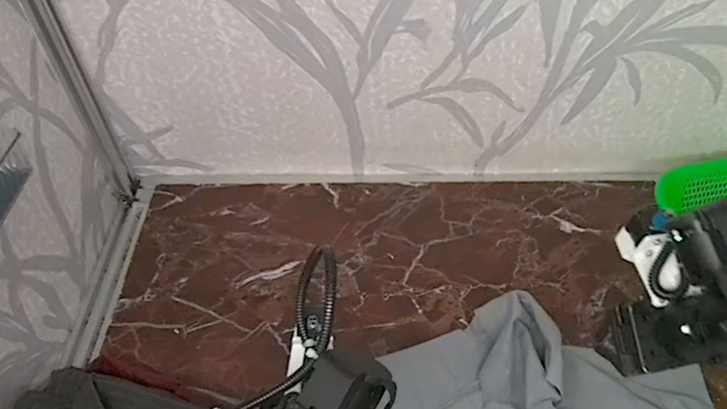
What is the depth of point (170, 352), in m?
1.043
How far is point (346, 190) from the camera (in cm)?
124.7
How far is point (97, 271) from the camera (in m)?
1.193
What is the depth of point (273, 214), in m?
1.209
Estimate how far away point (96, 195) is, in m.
1.221
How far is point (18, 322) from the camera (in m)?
0.997
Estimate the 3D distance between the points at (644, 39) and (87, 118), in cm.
84.5
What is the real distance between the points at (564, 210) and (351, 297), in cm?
37.4
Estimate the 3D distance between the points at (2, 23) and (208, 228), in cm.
39.5
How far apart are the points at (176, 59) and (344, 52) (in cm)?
24.9
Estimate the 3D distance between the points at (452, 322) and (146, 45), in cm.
60.0
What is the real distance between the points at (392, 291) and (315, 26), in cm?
39.8
